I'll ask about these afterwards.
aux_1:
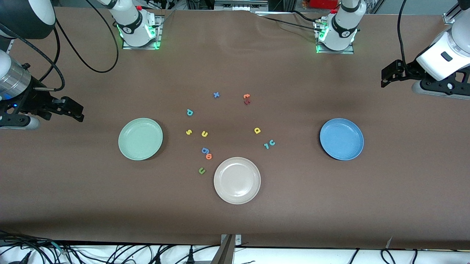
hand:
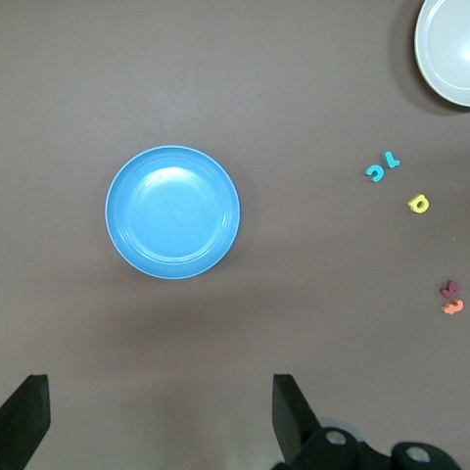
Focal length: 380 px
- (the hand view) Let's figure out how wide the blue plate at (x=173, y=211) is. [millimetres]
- 198 millimeters.
